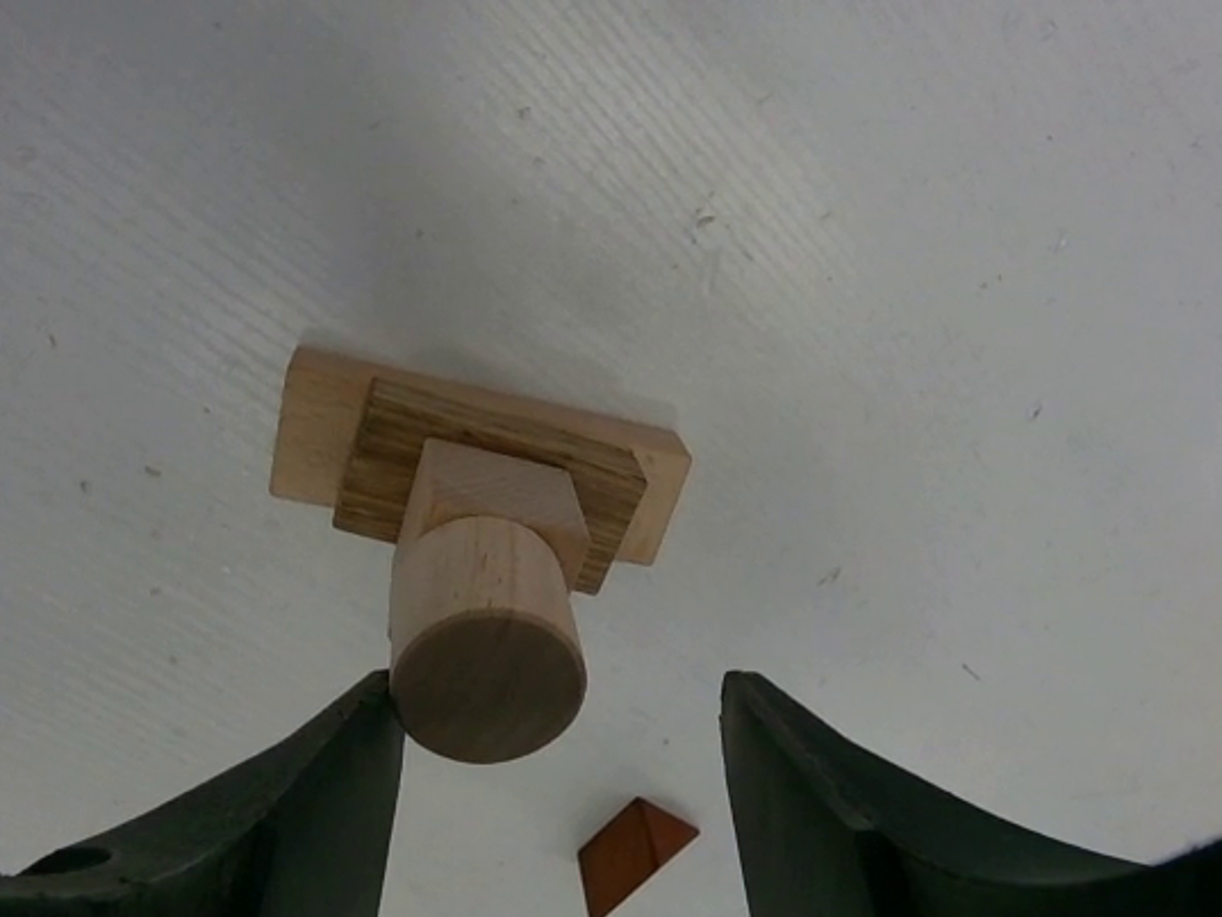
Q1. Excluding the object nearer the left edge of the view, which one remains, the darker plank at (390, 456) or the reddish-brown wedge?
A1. The reddish-brown wedge.

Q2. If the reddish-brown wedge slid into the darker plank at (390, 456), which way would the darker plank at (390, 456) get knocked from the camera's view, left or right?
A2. Left.

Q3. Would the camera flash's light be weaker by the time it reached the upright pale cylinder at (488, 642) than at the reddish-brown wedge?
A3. No.

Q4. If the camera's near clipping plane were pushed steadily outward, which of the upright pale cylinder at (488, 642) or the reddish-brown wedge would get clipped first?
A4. The upright pale cylinder.

